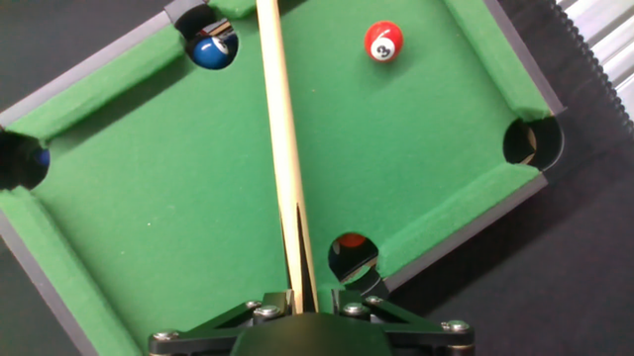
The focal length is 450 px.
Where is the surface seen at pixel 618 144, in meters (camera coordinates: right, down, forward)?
(0.247, -0.024, 0.371)

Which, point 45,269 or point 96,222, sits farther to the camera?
point 96,222

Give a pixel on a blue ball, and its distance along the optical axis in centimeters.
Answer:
[210,51], 29.9 centimeters

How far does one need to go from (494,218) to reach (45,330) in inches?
13.27

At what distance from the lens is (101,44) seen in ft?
1.121

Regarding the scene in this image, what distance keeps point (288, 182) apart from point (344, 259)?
95 millimetres

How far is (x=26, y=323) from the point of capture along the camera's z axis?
338 mm

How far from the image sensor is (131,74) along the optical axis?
27.8cm

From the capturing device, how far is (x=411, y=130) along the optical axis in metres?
0.306

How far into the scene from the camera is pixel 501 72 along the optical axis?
29.6 cm

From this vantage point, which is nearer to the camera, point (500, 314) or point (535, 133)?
point (535, 133)

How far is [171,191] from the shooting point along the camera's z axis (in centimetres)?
29.4

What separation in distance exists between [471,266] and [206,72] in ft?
0.827

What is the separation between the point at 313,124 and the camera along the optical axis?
0.302 metres

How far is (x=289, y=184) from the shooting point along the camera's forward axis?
0.273 meters

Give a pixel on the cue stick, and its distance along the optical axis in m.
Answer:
(282, 148), 0.275 m

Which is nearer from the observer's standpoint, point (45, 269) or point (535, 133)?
point (45, 269)

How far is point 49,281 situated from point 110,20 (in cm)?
19.5

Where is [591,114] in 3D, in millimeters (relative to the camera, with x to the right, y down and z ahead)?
(223, -49, 369)

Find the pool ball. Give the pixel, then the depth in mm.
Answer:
[383,42], 281 mm
